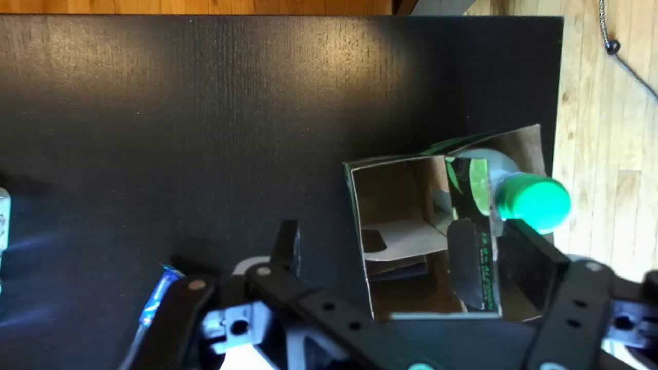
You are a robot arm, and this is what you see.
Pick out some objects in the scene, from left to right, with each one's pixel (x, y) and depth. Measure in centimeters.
- bottle with green cap: [542, 202]; 16.2 cm
- gray cord: [612, 47]; 104.9 cm

